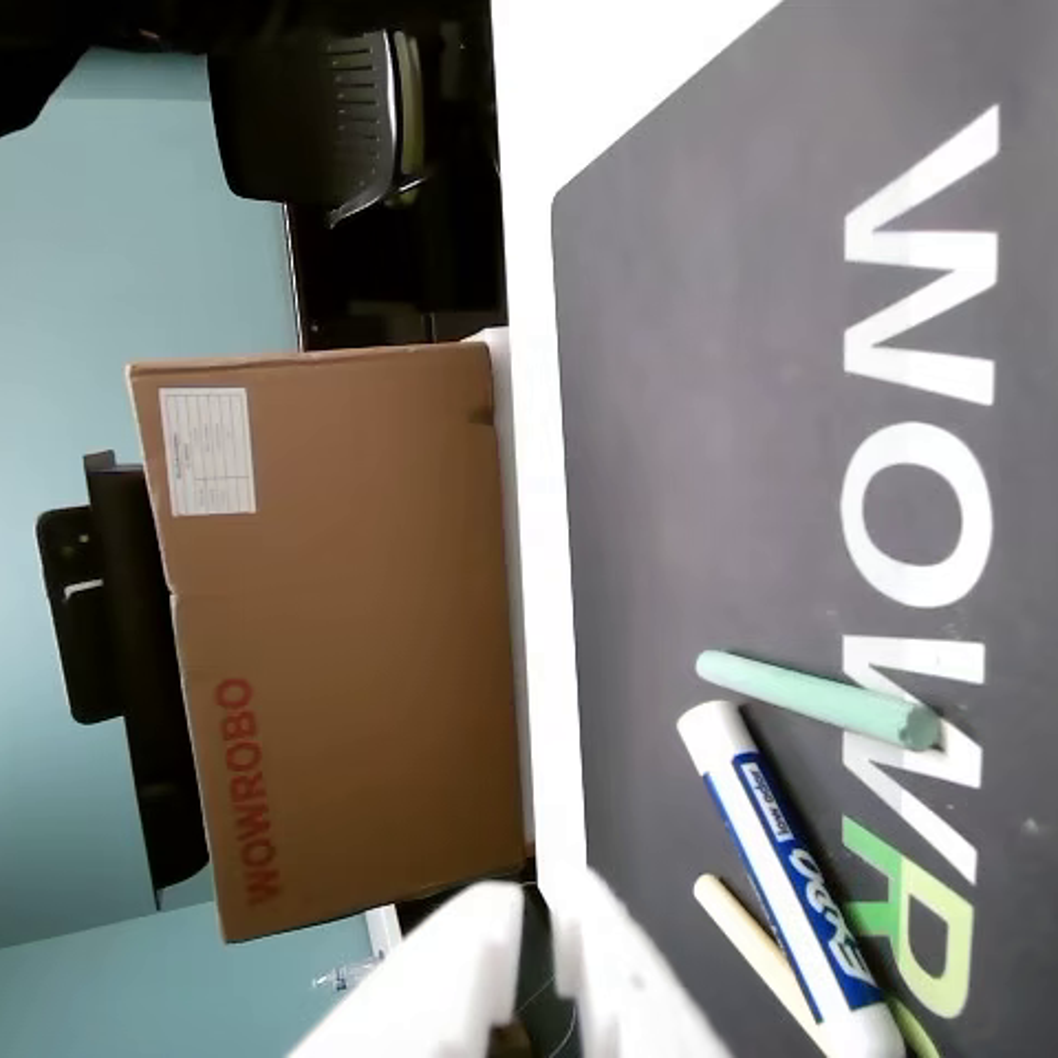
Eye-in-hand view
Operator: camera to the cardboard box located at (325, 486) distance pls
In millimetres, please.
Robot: approximately 504 millimetres
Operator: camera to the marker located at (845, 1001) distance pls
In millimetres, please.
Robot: approximately 178 millimetres
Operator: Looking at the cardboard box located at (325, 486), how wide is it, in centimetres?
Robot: approximately 22.2 centimetres
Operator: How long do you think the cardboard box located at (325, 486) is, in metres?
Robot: approximately 0.402 metres
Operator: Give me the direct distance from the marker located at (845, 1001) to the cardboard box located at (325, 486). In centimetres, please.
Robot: approximately 40.7 centimetres
